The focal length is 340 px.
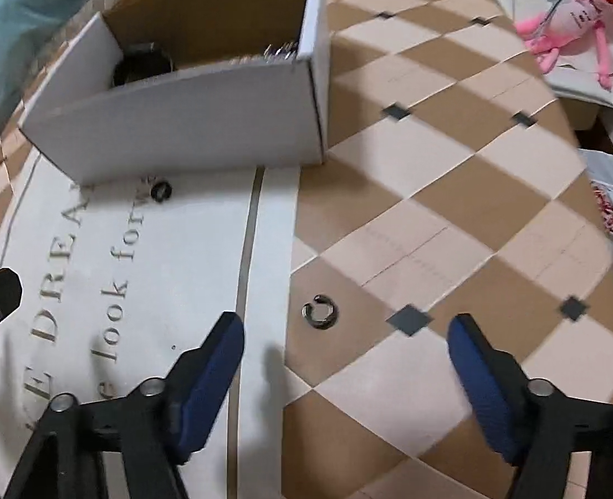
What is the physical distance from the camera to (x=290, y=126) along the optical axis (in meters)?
0.15

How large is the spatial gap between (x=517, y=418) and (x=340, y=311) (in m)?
0.09

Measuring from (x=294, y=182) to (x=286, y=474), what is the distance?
0.460 feet

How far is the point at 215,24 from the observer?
0.20 meters

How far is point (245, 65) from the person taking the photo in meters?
0.12

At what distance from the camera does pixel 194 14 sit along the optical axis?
195mm

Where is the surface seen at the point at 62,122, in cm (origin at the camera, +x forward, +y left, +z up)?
(14.0, 13.4, 6.4)

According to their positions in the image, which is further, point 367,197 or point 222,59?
point 222,59

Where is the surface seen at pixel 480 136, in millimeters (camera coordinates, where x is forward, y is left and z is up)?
(169, -98, 64)

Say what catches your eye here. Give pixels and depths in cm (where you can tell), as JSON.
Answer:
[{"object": "small dark ring", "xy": [161, 190]}, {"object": "checkered cloth", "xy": [459, 185], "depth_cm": 16.0}, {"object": "white cardboard box", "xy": [182, 124], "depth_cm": 14.8}, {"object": "pink plush toy", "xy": [576, 13], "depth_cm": 42.0}, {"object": "open metal ring", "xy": [319, 312]}]

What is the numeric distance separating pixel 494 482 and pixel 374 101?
212 mm

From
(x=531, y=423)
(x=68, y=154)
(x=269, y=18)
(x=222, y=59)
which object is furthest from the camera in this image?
(x=222, y=59)

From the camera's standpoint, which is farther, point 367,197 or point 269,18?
point 269,18

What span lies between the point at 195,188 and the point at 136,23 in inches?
6.05

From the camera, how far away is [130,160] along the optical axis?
0.17 metres

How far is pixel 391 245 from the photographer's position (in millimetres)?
154

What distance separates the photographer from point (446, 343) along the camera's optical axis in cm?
13.3

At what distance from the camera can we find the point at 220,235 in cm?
17.0
